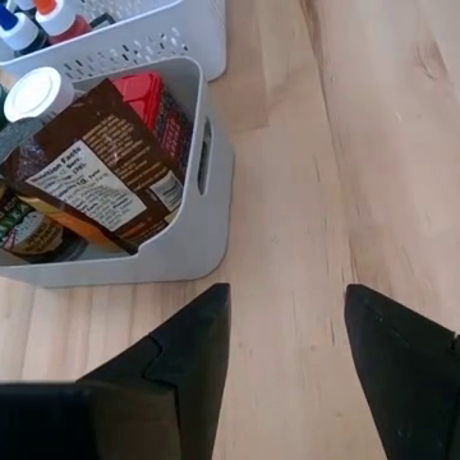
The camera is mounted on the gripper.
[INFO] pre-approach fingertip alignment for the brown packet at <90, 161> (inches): 4.1 to the left / 0.5 up
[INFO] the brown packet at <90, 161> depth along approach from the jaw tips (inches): 5.6
